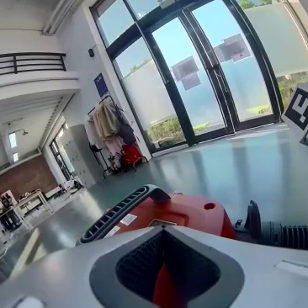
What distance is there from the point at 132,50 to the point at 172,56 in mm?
925

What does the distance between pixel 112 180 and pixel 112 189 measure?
58.9cm

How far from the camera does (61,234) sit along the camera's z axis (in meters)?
1.06

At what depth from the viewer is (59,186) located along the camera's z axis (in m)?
5.91

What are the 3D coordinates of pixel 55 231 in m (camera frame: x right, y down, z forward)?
(-1.212, 0.905, 1.169)

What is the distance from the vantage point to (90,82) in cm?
265.1

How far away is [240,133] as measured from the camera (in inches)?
71.60

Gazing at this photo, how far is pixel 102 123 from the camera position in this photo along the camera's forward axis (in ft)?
7.28

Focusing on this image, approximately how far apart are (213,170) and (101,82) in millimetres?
2773

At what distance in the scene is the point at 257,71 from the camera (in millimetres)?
1441

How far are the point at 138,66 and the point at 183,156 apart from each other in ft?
6.66

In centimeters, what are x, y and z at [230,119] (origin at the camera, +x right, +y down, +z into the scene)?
(126.8, -59.5, 191.0)

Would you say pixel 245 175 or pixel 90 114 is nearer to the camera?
pixel 245 175

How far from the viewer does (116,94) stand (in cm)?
245.1

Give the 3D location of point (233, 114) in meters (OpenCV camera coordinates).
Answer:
(1.312, -0.677, 1.868)

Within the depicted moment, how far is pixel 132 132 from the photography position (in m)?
2.33

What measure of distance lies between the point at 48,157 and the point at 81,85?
4982 millimetres

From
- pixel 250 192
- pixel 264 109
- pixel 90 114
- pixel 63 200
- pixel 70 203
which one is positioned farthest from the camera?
pixel 63 200

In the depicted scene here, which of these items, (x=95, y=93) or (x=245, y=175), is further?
(x=95, y=93)

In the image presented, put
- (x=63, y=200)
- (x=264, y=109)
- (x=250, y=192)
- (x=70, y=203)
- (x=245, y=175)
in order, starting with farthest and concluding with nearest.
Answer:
(x=63, y=200), (x=70, y=203), (x=264, y=109), (x=245, y=175), (x=250, y=192)

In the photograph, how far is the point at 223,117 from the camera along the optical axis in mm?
1942

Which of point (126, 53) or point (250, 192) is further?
point (126, 53)

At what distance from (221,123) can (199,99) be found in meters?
0.56
